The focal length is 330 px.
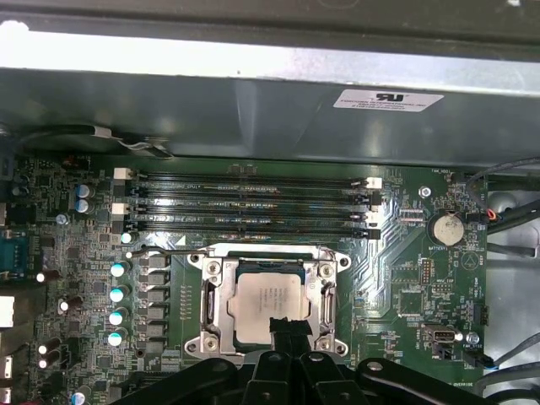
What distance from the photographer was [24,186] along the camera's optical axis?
20.7 centimetres

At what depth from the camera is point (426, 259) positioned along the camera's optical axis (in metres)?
0.220

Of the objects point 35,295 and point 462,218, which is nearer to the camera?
point 35,295

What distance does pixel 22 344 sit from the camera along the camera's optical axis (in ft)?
0.647

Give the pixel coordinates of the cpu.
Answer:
(268,295)

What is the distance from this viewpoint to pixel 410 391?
97mm

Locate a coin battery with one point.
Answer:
[445,229]

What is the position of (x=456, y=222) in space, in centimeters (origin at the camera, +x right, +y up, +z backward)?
(12.1, -1.0, -21.5)

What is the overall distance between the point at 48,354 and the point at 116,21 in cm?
21.0

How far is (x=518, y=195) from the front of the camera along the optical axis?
9.37 inches

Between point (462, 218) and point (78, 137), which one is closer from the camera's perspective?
point (78, 137)

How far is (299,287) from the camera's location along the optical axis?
0.678ft

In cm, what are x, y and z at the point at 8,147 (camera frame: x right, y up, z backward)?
(-13.3, 3.0, -16.7)

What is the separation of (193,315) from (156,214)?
0.068m

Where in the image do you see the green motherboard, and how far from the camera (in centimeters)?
(405, 279), 21.9 centimeters

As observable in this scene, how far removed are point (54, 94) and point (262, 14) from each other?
0.095 meters

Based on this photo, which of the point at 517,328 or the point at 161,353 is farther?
the point at 517,328

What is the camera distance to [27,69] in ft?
0.204

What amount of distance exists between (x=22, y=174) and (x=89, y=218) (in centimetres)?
5.0

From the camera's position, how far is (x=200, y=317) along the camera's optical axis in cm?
20.8
